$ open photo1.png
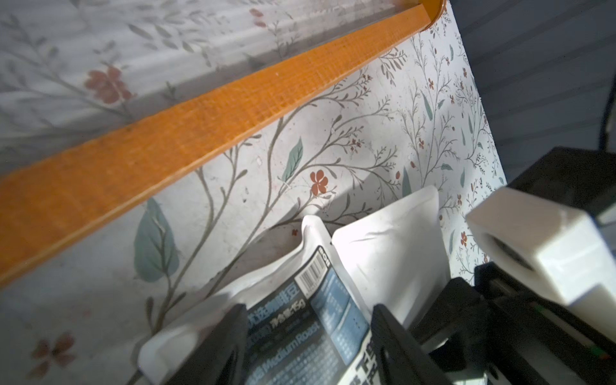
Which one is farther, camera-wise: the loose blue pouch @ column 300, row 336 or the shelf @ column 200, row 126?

The loose blue pouch.

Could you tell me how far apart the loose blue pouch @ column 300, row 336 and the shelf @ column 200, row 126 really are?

100 millimetres.

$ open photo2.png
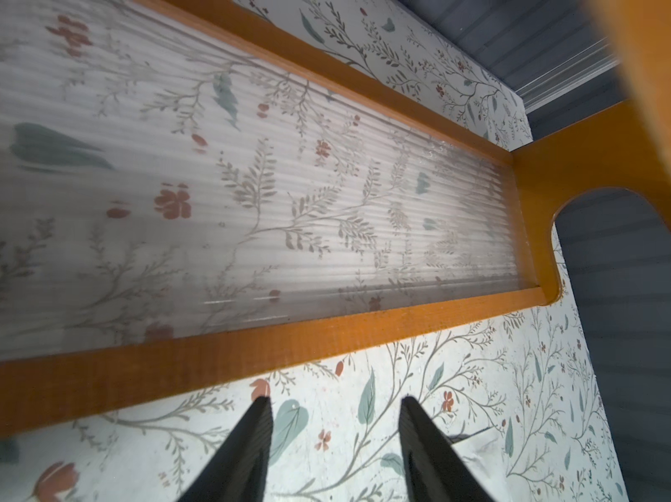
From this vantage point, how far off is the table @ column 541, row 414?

332 millimetres.

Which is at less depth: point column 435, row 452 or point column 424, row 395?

Point column 435, row 452.

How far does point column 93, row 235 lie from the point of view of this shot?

118 millimetres.

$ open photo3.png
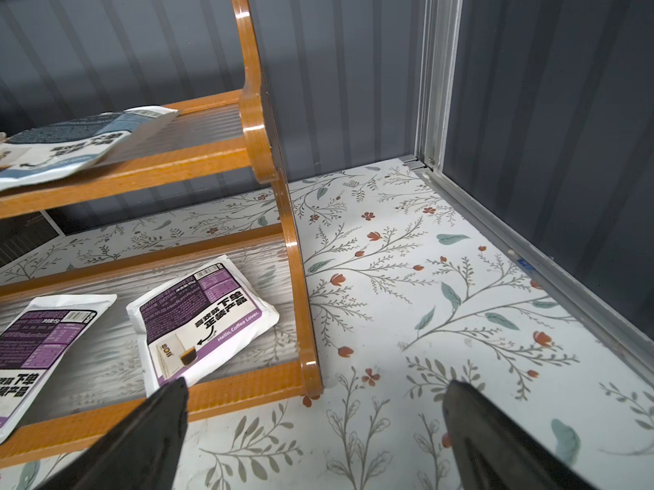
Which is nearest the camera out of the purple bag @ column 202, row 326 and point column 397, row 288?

The purple bag @ column 202, row 326.

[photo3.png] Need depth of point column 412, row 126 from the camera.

487 millimetres.

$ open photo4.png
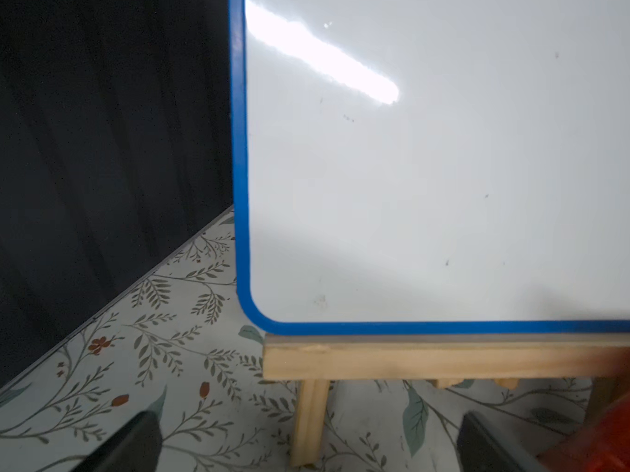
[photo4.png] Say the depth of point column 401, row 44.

114 millimetres.

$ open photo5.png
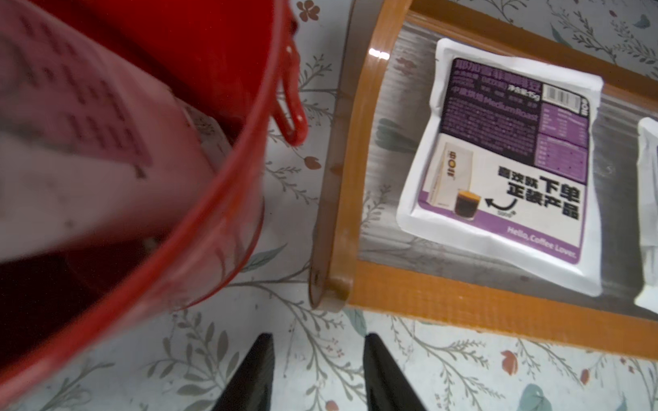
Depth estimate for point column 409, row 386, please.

73 millimetres.

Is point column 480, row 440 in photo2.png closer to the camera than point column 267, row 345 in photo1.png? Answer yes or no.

No.

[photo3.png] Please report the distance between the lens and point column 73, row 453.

188 millimetres.

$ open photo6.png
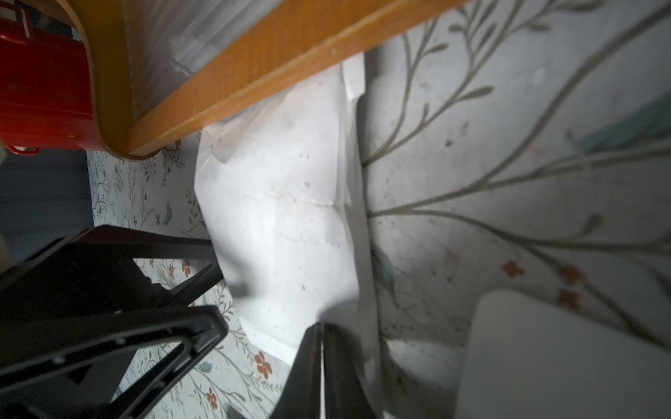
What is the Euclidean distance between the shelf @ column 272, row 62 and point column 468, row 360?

99 millimetres.

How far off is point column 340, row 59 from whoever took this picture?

66 millimetres.

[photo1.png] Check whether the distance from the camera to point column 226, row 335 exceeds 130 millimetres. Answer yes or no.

No.

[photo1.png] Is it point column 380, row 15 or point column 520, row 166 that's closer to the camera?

Point column 380, row 15.

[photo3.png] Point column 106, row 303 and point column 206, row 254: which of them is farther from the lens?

Point column 206, row 254.

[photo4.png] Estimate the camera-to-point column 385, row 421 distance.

196 millimetres.

